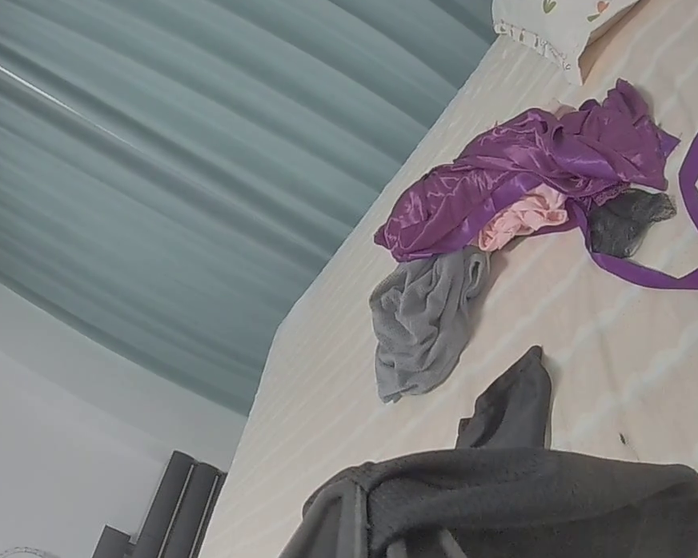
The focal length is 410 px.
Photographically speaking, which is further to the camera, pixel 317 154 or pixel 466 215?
pixel 317 154

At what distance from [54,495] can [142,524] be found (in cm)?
61.9

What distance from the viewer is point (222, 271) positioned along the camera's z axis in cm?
215.7

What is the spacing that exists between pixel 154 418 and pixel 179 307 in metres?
0.907

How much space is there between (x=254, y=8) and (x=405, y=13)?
565 millimetres

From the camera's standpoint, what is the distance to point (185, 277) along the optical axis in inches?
87.17

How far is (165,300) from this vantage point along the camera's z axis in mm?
2346

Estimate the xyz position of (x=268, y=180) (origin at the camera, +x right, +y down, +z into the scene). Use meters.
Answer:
(-0.359, -0.439, 1.803)

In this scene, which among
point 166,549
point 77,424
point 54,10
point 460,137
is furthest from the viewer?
point 77,424

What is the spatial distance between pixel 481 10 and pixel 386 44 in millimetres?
370

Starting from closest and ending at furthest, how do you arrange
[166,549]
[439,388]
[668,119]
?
[668,119]
[439,388]
[166,549]

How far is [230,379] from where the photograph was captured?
2728mm

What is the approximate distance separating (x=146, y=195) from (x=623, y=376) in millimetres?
2102

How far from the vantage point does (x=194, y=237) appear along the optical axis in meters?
2.044

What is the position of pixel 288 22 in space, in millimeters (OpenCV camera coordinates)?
(-230, -955, 1388)

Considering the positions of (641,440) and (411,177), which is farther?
(411,177)

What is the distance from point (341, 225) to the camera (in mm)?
1895

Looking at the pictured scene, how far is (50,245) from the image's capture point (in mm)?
2217

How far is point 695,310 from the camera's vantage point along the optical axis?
0.825ft

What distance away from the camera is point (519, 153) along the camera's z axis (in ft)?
1.426

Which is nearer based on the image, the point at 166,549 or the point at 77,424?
the point at 166,549

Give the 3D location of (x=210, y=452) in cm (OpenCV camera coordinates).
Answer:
(-97.6, 122.5, 272.4)

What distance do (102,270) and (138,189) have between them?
2.262ft
